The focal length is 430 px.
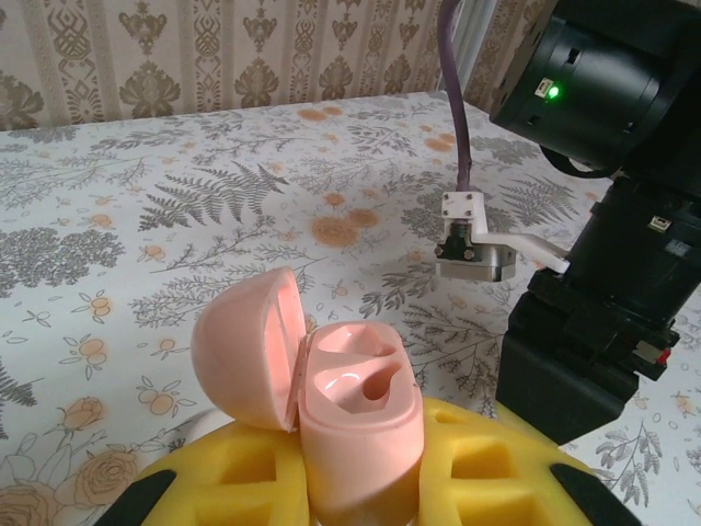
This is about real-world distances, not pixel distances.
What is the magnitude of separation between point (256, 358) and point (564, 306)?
0.569ft

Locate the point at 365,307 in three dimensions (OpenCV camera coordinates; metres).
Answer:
(0.009, 0.034, 0.331)

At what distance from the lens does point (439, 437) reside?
7.0cm

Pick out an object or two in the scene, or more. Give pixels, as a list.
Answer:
- pink charging case (356, 411)

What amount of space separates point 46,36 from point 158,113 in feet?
0.420

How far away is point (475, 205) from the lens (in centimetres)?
23.7

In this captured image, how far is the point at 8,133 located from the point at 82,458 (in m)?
0.365

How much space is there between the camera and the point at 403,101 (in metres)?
0.721

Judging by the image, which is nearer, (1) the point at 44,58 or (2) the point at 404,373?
(2) the point at 404,373

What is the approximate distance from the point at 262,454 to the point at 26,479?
20.3cm

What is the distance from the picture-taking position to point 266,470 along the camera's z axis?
0.070 metres

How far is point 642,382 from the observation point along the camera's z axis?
0.330m

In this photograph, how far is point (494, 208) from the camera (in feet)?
1.632

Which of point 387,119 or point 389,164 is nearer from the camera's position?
point 389,164

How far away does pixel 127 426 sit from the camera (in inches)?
8.94

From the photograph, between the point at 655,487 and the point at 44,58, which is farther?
the point at 44,58

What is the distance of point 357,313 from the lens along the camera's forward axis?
0.325 m

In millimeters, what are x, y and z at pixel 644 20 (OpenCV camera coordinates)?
(113, -95, 165)
